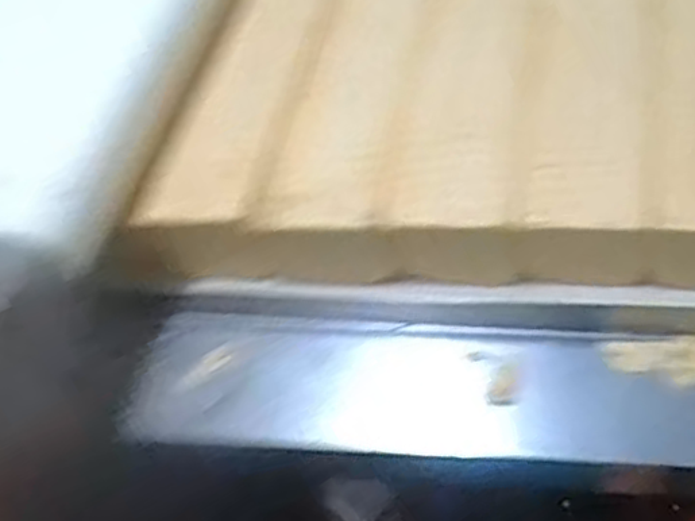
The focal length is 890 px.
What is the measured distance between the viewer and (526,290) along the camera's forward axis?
0.51 metres

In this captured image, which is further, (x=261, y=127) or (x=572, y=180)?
(x=261, y=127)

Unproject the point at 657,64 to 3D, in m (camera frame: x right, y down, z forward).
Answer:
(0.198, -0.127, 0.542)

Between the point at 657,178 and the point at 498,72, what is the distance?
0.455 feet

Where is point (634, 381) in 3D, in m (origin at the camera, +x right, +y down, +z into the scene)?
(0.156, 0.066, 0.464)

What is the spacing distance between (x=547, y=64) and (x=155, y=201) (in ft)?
0.83

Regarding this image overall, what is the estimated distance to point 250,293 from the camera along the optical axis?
532 millimetres

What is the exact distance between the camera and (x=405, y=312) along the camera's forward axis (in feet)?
1.71

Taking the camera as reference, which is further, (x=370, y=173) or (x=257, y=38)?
(x=257, y=38)

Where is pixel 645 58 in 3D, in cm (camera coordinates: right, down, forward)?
(19.1, -13.1, 54.7)

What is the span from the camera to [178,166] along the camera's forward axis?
56.3 cm

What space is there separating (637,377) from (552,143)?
145 millimetres

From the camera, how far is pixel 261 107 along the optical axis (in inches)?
23.24

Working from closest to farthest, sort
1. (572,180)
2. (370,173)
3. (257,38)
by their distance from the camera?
(572,180) → (370,173) → (257,38)

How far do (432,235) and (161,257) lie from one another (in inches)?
6.03

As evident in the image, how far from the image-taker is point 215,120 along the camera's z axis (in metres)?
0.59

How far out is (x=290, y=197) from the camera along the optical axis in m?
0.54

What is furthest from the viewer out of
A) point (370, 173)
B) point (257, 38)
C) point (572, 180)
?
point (257, 38)

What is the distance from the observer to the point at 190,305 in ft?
1.75

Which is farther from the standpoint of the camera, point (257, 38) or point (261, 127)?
point (257, 38)

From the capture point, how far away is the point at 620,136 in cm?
50.0

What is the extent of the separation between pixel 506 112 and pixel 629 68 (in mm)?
88

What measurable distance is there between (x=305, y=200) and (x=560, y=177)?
149mm
